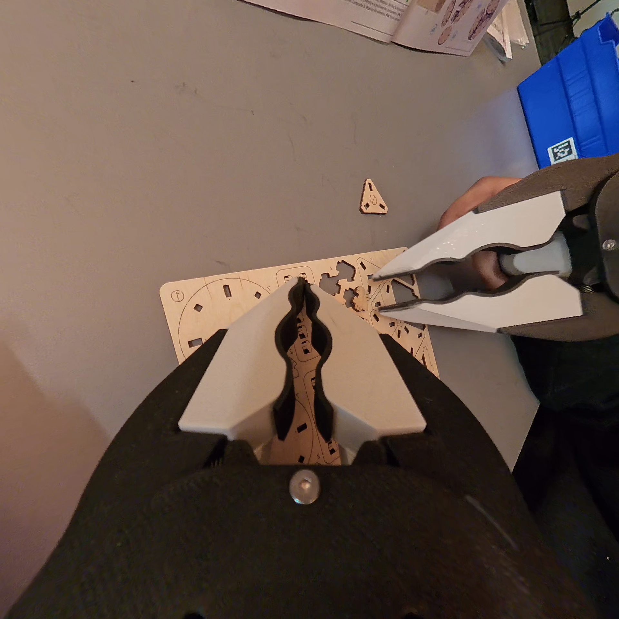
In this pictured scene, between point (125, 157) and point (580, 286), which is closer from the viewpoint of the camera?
point (125, 157)

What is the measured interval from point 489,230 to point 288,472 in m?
0.156

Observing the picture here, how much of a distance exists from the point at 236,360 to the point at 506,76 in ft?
1.974

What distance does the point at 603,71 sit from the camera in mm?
354

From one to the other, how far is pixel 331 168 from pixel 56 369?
0.183m

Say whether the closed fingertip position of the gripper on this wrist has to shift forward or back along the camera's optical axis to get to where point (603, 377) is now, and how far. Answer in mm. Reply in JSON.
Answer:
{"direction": "forward", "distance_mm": 110}

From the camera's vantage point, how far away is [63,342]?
0.097 metres

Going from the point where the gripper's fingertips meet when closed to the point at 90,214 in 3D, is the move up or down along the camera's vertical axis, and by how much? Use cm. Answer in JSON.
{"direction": "up", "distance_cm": 2.4}

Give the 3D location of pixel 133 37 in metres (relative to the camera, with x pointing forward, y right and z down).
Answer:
(0.121, -0.082, -0.126)

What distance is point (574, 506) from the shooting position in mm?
255

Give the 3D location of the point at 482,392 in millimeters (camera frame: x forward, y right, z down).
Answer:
(263, 175, 84)

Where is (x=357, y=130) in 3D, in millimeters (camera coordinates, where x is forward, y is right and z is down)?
(201, 37, -138)

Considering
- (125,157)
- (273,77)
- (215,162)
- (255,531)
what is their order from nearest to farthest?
1. (255,531)
2. (125,157)
3. (215,162)
4. (273,77)

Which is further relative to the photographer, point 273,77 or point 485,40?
point 485,40

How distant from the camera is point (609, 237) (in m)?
0.130

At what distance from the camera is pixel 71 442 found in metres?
0.095

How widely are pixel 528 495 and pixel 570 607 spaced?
12.99 inches

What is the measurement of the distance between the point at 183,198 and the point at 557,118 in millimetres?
585

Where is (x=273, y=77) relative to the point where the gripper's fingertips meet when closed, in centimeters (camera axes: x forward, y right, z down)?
(1.0, -2.3, -13.1)

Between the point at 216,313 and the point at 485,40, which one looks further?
the point at 485,40

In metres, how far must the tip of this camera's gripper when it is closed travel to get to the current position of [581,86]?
0.548

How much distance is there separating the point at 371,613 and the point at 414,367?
2.24 inches

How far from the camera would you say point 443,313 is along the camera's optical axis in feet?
0.487

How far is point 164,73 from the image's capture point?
127mm

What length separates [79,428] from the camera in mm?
96

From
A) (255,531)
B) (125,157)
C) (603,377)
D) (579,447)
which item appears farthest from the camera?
(579,447)

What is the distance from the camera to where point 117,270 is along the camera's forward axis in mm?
108
